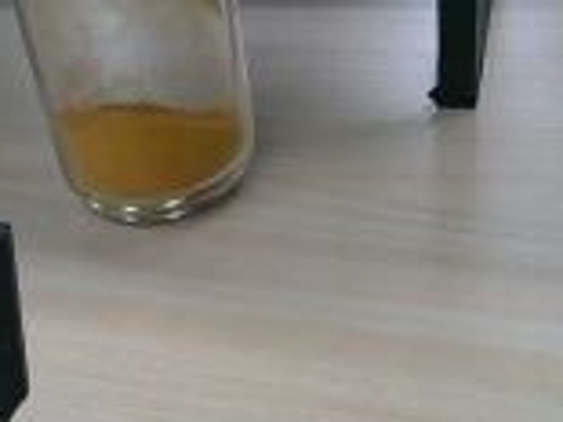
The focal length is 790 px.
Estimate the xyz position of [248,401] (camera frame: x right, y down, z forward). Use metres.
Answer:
(-0.008, 0.047, 0.193)

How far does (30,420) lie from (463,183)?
0.504 feet

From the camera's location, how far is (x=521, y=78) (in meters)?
0.325

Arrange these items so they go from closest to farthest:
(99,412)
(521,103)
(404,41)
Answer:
(99,412), (521,103), (404,41)

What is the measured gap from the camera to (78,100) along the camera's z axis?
0.769 feet

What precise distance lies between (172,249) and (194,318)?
34 millimetres

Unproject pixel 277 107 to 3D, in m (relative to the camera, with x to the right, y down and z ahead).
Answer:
(-0.001, -0.042, 0.321)

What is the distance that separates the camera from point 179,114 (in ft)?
0.780

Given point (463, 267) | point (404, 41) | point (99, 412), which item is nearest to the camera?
point (99, 412)

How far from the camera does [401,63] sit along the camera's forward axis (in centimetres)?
34.6

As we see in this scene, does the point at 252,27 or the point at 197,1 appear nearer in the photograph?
the point at 197,1

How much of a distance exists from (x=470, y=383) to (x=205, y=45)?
0.396 feet

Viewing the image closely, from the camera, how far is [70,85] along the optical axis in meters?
0.233

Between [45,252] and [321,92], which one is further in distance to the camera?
[321,92]

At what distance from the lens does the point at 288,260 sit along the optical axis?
0.780 ft

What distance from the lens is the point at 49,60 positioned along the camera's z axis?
0.758 ft

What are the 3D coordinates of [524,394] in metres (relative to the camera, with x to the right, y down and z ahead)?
(0.058, 0.044, 0.188)

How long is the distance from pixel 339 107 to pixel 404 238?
91mm

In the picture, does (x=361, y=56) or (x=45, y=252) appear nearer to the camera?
(x=45, y=252)

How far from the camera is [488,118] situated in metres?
0.298

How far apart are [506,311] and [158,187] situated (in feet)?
0.365

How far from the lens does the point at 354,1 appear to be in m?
0.413

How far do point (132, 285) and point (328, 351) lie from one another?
6.5 centimetres
